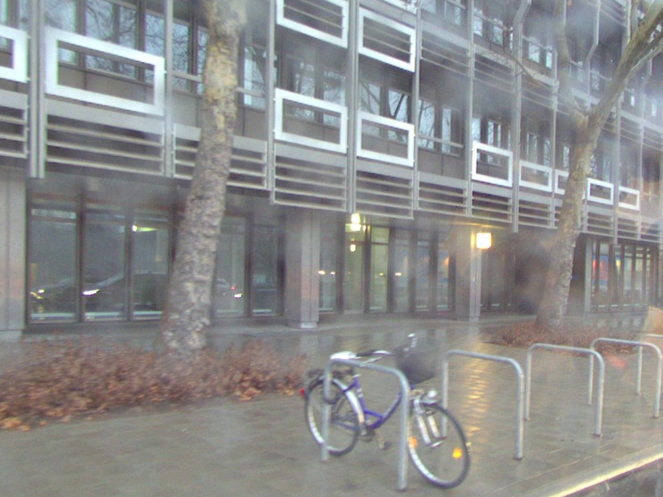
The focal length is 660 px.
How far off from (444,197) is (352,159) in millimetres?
5231

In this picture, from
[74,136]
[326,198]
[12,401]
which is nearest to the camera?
[12,401]

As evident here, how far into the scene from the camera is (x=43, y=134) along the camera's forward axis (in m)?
12.2

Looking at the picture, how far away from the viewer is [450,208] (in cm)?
1921

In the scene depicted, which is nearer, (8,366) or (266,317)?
(8,366)

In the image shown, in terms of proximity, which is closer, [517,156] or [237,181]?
[237,181]

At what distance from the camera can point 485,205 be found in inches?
799

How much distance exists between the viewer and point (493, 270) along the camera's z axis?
30.5 metres

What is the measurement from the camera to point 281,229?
2036 cm

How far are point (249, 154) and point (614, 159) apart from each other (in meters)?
18.0

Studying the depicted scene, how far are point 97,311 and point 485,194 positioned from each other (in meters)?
12.3

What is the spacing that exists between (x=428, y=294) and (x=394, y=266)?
11.7 feet

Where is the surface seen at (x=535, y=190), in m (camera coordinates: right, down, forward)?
(7.52, -2.04, 24.34)

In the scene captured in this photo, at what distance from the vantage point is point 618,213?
26.5 metres

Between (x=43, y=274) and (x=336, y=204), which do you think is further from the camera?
(x=43, y=274)

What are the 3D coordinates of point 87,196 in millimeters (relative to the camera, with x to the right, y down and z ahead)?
(-5981, -1228, 16325)

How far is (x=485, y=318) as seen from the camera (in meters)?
22.9

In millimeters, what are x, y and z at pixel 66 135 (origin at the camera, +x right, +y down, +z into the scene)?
(-5059, -2058, 12771)

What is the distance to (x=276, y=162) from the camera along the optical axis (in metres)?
14.9

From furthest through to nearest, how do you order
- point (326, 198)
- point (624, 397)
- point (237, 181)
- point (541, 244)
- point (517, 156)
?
point (541, 244), point (517, 156), point (326, 198), point (237, 181), point (624, 397)

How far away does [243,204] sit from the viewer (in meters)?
18.5

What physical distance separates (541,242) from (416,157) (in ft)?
41.7

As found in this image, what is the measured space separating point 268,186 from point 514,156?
1006 centimetres
